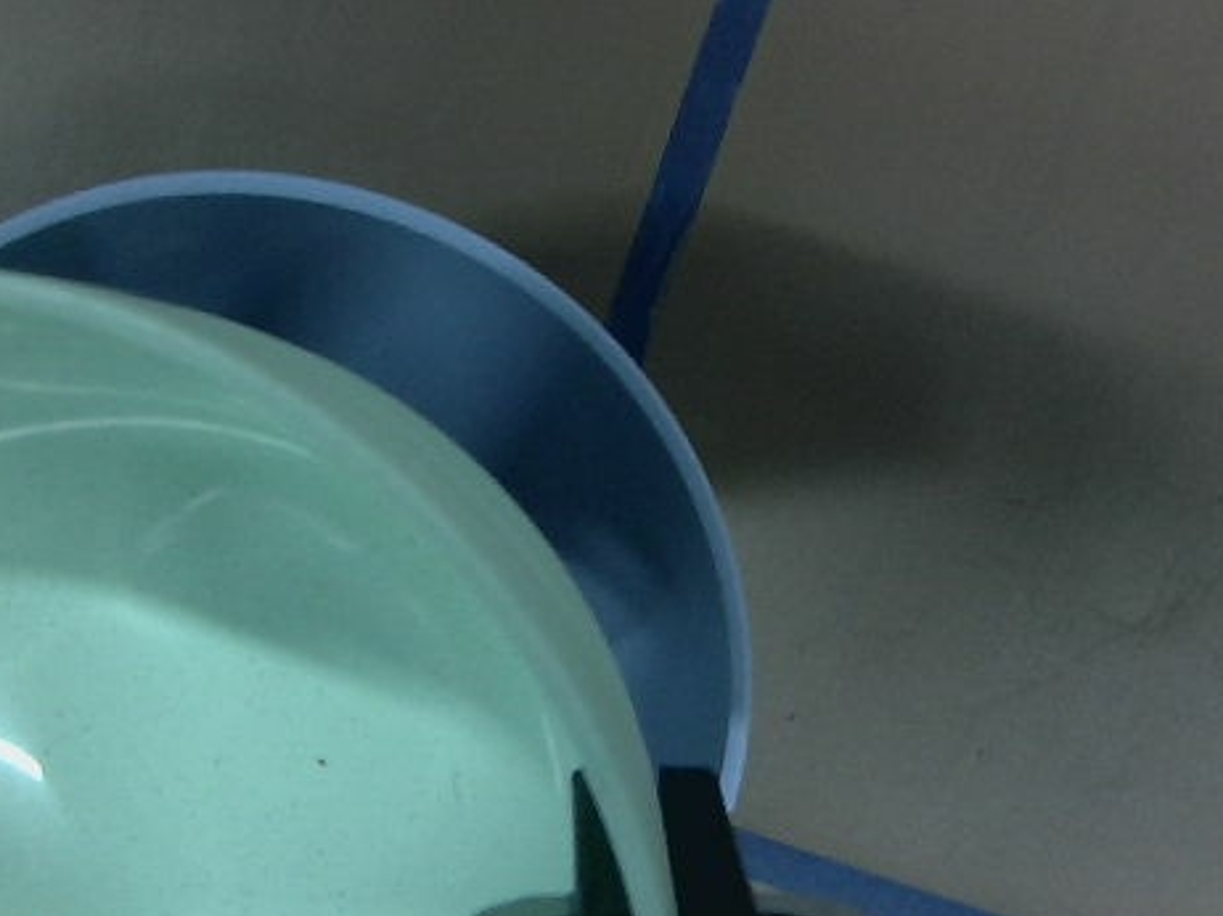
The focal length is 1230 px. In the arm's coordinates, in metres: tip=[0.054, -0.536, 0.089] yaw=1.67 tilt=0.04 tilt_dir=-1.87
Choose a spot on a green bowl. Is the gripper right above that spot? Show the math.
Green bowl: pixel (136, 676)
Where the gripper would land: (631, 706)
Offset right in the picture: about -0.080 m
Offset up in the picture: about 0.012 m
Picture right, in the arm's axes = (cos(yaw), sin(yaw)) = (cos(1.67), sin(1.67)) = (-0.099, 0.995)
Picture up, in the arm's axes = (-sin(yaw), cos(yaw)) = (-0.995, -0.099)
Move = offset right * picture right + offset up * picture up = -0.080 * (-0.099, 0.995) + 0.012 * (-0.995, -0.099) = (-0.004, -0.081) m
New position = tip + move = (0.054, -0.536) + (-0.004, -0.081) = (0.050, -0.617) m
Length of the move = sqrt((-0.004)^2 + (-0.081)^2) = 0.081 m
Lined up (within 0.02 m)? 0.081 >= 0.02, so no
